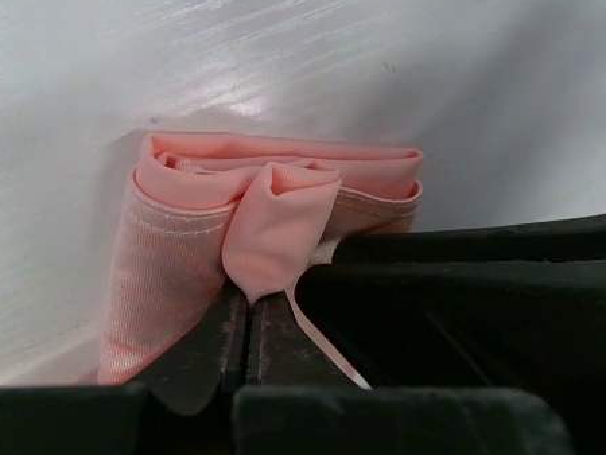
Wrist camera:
hey which is further back, the spot at x=59, y=93 or the spot at x=385, y=32
Farther: the spot at x=385, y=32
Check: the napkin at x=178, y=251 nearer than 5.1 cm to camera?
no
Estimate the distance between the camera and the spot at x=6, y=94.
Its depth is about 11 cm.
Range to the spot at x=428, y=163?
The depth is 16 cm.
